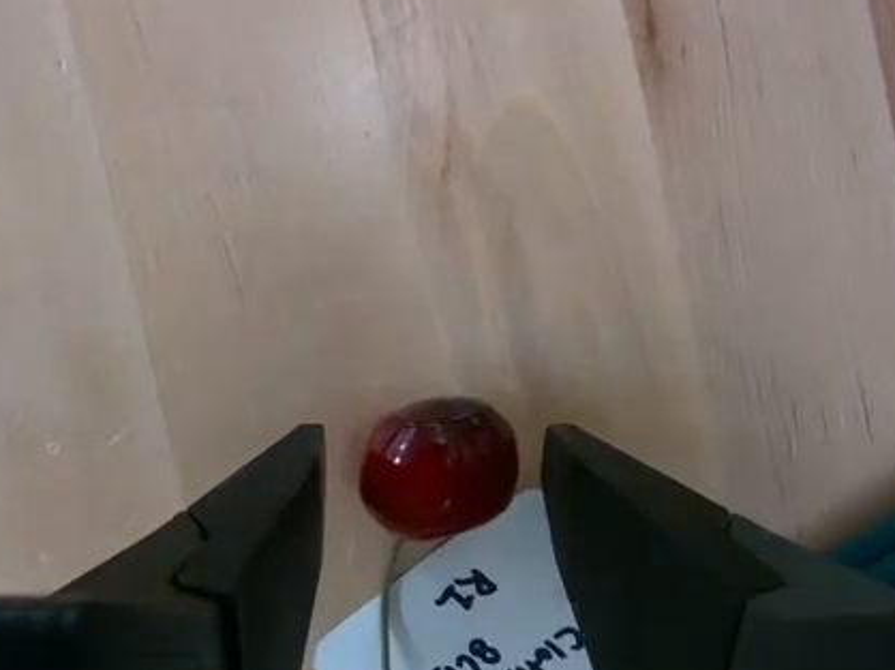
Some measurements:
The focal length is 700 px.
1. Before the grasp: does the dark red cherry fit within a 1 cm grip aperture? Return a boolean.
false
